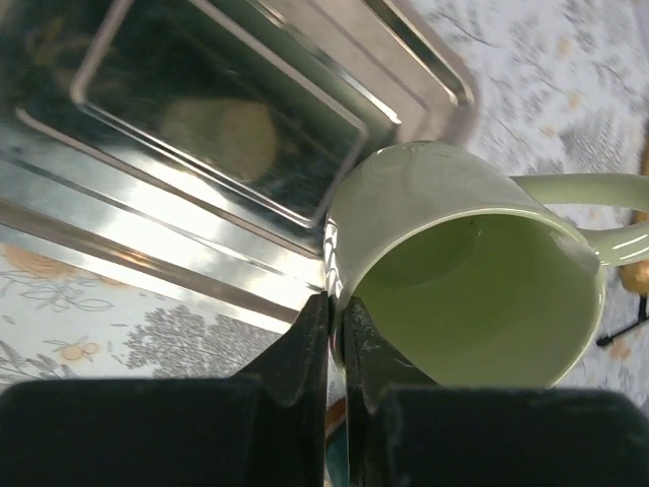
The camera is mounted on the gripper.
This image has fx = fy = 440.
### Next: depth of point (x=525, y=119) minus depth of point (x=435, y=318). Use inches. Just the number.
9

### Please report how much more distance separates the camera from point (x=477, y=125) than from the light green mug at (x=463, y=294). Use inches. Just the number.
8

### How much deeper does point (x=269, y=271) sit in the image than point (x=85, y=171)? Use inches. Just the number.
3

### How far away from the viewer does point (x=549, y=169) sit? Use inches. Just the number.
18

### How far into the scene is point (x=526, y=296), counting from the camera? Use inches. Just the number.
7

